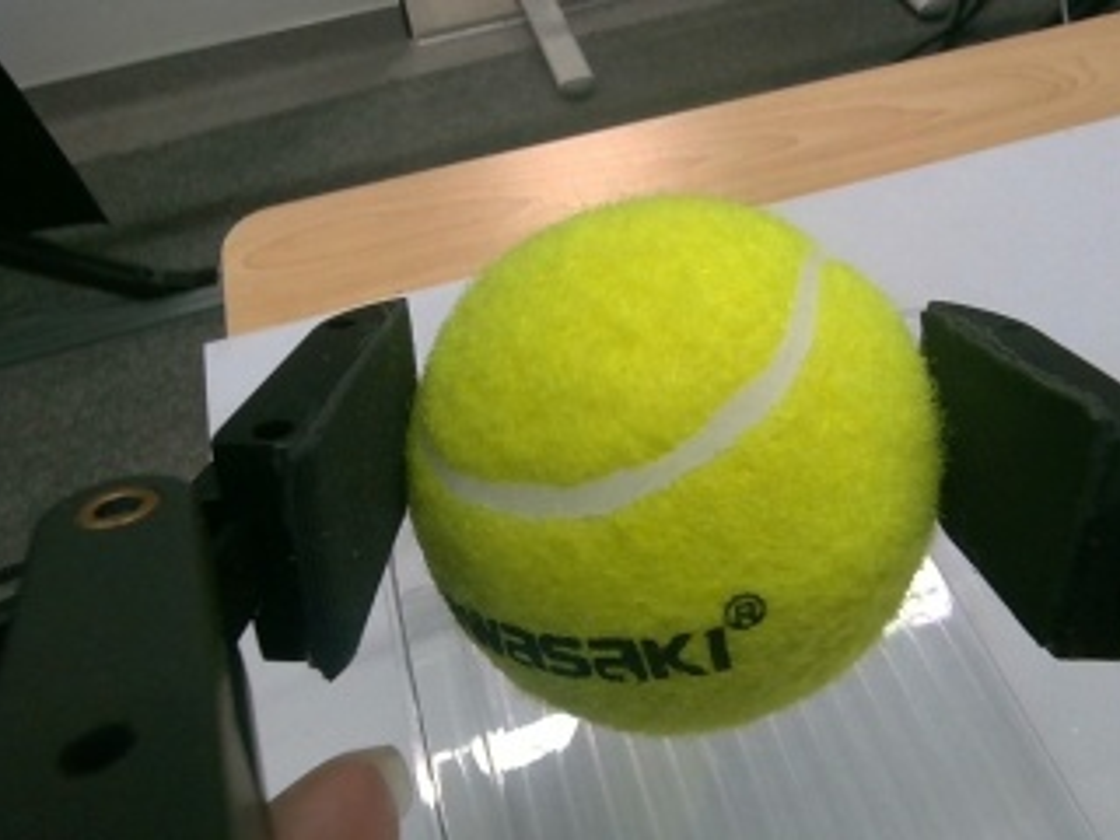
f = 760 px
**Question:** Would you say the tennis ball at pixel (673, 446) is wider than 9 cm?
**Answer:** no

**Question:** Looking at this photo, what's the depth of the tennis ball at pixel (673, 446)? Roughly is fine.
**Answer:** Somewhere near 6 cm.

